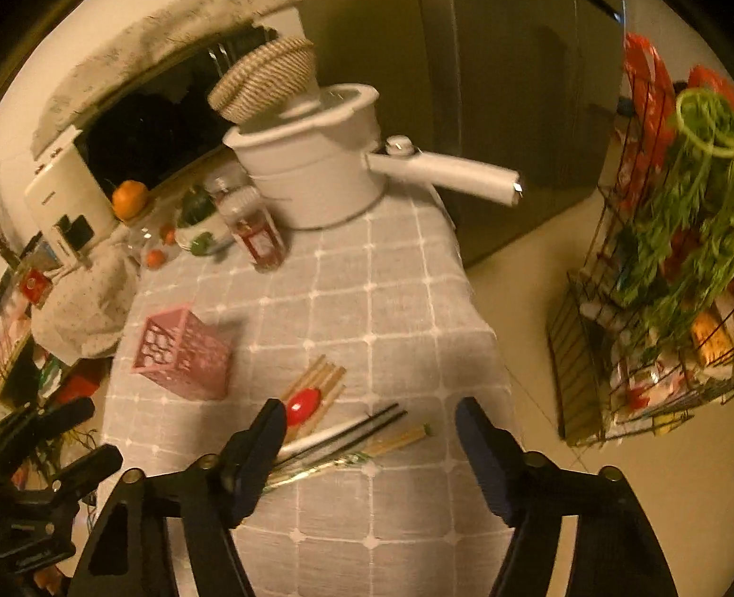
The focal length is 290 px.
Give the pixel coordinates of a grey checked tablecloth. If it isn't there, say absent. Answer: column 395, row 302
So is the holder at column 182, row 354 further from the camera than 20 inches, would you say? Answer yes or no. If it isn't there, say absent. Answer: No.
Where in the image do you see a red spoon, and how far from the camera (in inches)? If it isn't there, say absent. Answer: column 302, row 406, 10.5 inches
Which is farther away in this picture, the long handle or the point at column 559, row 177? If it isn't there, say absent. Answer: The point at column 559, row 177.
